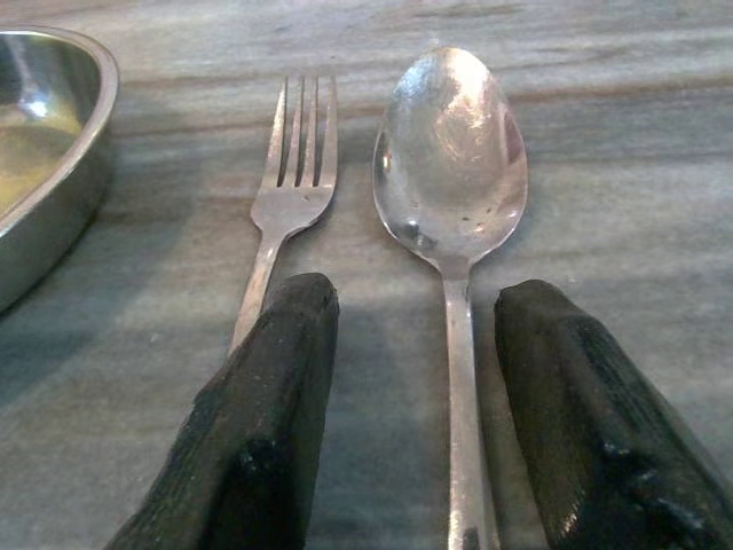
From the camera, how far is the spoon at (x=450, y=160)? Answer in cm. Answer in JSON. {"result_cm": 12.1}
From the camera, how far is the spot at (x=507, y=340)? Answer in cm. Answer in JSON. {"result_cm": 9.6}
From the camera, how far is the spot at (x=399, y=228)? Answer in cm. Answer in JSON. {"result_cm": 11.6}
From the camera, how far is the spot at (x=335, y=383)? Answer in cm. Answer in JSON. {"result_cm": 9.6}
